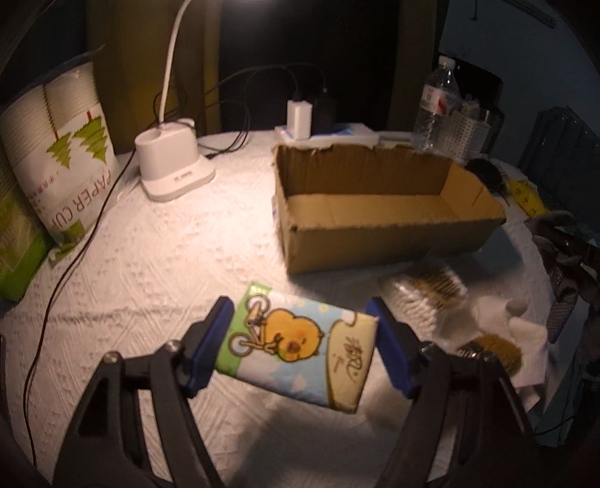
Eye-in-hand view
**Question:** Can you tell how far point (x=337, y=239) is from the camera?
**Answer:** 16.0 cm

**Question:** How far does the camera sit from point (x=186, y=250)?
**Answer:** 20.9 cm

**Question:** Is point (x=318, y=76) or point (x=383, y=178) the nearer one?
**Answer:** Point (x=383, y=178)

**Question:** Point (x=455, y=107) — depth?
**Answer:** 36.6 cm

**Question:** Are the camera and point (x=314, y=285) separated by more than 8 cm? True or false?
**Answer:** True

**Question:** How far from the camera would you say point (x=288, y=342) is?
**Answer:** 8.7 cm

